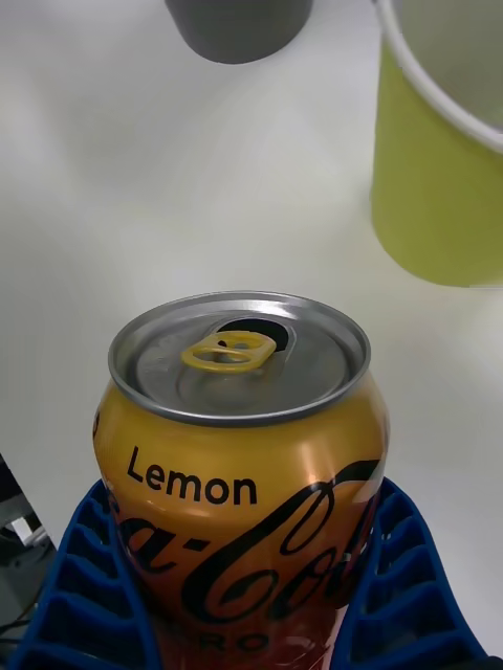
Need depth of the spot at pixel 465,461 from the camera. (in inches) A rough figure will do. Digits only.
14
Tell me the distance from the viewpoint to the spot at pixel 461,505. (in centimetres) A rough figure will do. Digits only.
34
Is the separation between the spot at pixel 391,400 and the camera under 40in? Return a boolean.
true
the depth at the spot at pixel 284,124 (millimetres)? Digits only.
429
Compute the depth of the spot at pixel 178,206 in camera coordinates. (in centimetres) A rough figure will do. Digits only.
44
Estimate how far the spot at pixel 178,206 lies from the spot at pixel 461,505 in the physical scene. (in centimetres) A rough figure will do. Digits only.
39
